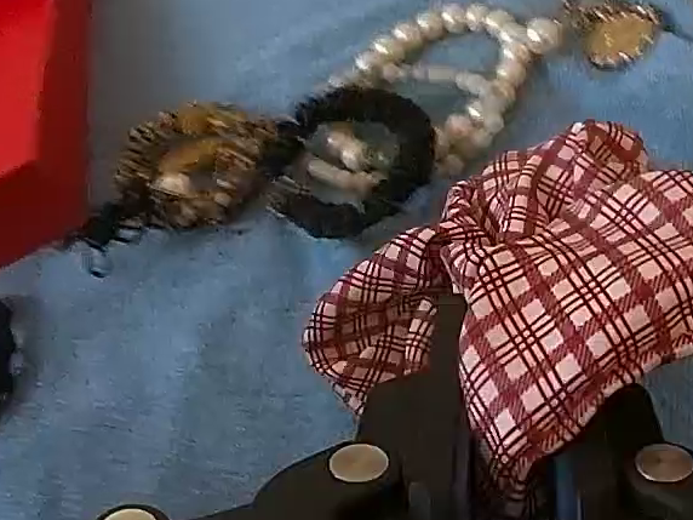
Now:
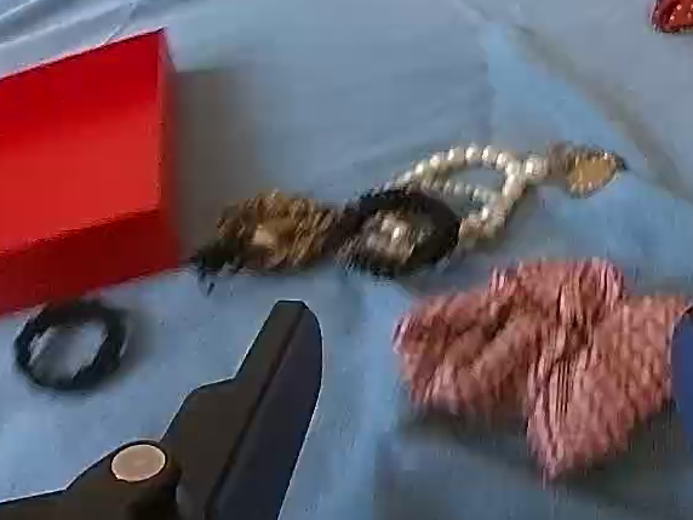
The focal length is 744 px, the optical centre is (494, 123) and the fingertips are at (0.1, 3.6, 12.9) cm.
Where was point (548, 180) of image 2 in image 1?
[561, 51]
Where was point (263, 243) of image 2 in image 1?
[174, 186]
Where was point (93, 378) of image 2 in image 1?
out of view
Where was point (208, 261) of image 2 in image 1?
[107, 223]
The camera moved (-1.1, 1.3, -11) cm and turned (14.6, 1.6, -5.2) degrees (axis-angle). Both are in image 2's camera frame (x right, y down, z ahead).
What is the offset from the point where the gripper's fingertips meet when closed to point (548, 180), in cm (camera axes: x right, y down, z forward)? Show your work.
In image 1: (561, 51)
Lens distortion: small
Without the rotation = (561, 51) rotated by (-14.6, -1.6, 5.2) degrees = (538, 247)
Shift in y = 247 - 180 = 67 px
Pixels from centre = 247 - 123 = 124 px
Depth = (focal length · move down - pixels from centre · move ahead) / shift = (744 · 1.3 - 124 · (-11)) / 67 = (967.2 - (-1364)) / 67 = 2331.2 / 67 = 34.8 cm
Right of the camera = (x - centre x) · depth / focal length = (548 - 494) · 34.8 / 744 = 2.5 cm
Down from the camera = (y - centre y) · depth / focal length = (180 - 123) · 34.8 / 744 = 2.7 cm
From the fingertips = (right, down, depth) - fingertips = (2.5, 2.7, 34.8) - (0.1, 3.6, 12.9) = (2.4, -0.9, 21.9) cm
Would the fingertips close on that exact spot? no
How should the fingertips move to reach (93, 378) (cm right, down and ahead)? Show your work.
In image 1: out of view, so can't triangulate
Depth by eye ≈ 25.5 cm
Right of the camera ≈ -16.1 cm
Down from the camera ≈ 10.3 cm
From the fingertips = (right, down, depth) - fingertips = (-16.1, 10.3, 25.5) - (0.1, 3.6, 12.9) = (-16.2, 6.7, 12.6) cm
Would the fingertips close on that exact spot? no
